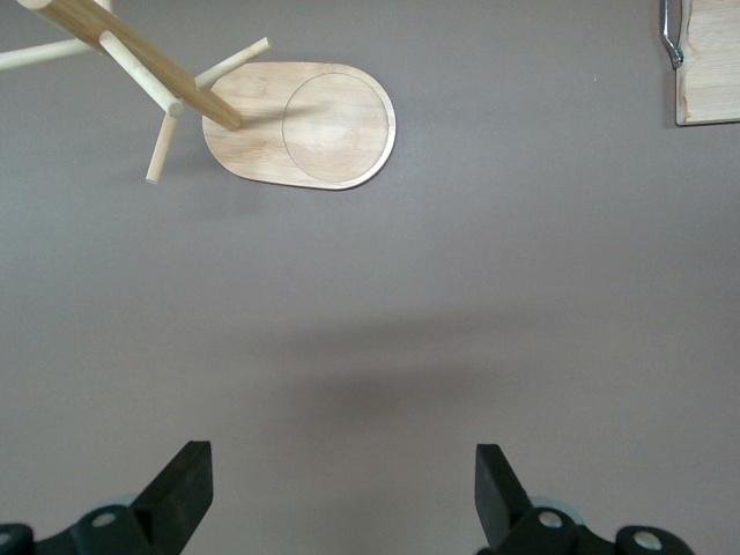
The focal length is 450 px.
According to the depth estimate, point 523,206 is 51.2cm from the camera.
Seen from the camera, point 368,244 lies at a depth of 52.4cm.
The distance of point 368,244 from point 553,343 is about 24.9cm.
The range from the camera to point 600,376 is 53.3cm.
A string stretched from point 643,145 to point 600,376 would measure 27.1cm.
